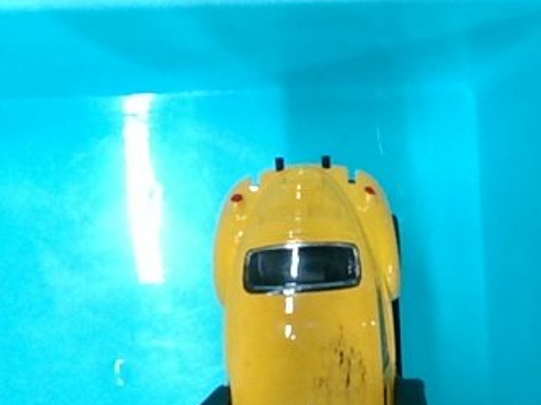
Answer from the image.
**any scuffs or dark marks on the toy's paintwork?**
Yes, near the bottom.

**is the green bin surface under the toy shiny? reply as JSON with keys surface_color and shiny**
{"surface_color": "blue, not green", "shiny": true}

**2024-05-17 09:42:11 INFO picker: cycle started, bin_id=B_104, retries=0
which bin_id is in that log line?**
The bin_id in the log line is B_104.

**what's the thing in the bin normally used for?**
Playing with, or display

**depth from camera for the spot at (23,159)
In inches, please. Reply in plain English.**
The depth of the spot at (23,159) is 10.0in.

